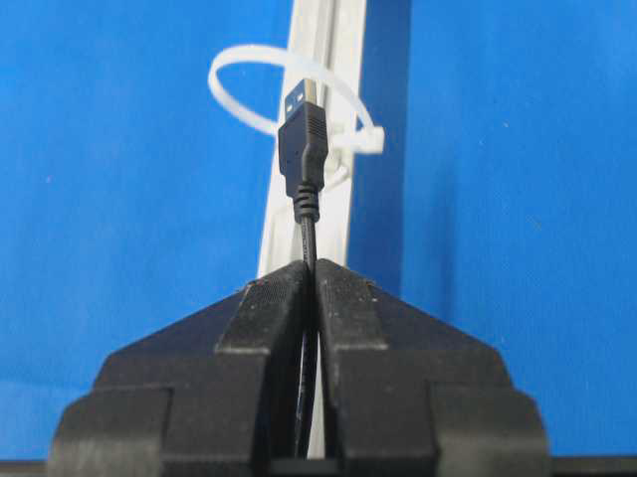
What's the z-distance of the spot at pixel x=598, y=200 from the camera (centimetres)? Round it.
roughly 26 centimetres

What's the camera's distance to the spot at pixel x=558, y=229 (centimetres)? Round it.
roughly 26 centimetres

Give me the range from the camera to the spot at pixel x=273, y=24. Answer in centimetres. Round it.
roughly 29 centimetres

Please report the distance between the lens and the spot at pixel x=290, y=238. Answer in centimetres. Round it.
roughly 23 centimetres

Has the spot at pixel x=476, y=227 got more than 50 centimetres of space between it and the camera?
no

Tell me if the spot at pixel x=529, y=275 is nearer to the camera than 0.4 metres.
yes

